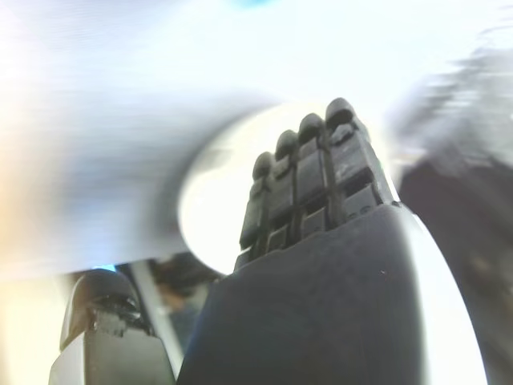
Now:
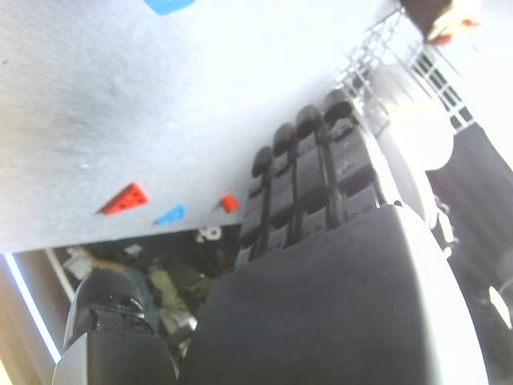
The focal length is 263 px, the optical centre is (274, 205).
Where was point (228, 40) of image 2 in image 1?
[299, 35]
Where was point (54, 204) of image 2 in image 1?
[120, 225]
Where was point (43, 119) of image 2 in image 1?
[96, 146]
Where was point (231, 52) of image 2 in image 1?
[302, 50]
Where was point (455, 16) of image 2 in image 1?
out of view
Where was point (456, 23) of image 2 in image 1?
out of view
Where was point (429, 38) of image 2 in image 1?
out of view
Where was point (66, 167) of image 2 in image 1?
[127, 191]
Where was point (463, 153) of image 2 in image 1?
out of view
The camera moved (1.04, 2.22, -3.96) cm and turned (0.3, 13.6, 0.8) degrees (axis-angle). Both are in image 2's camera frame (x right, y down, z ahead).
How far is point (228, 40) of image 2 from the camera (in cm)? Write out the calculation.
Match in image 1: (299, 35)
Lens distortion: small
With the camera's turn undone = (299, 35) rotated by (-0.3, -13.6, -0.8) degrees = (234, 36)
Parallax in x = 234 - 228 = 6 px, too small to triangulate
Depth ~ 19.6 cm
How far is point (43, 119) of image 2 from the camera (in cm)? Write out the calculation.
Match in image 1: (96, 146)
Lens distortion: small
With the camera's turn undone = (96, 146) rotated by (-0.3, -13.6, -0.8) degrees = (-16, 138)
Parallax in x = -16 - 43 = -59 px
Pixels from centre = -16 - 274 = -290 px
Depth = (focal length * move right - pixels from centre * move ahead) / parallax = (263 * 1.04 - (-290) * (-3.96)) / (-59) = (273.52 - 1148.4) / (-59) = -874.88 / (-59) = 14.8 cm
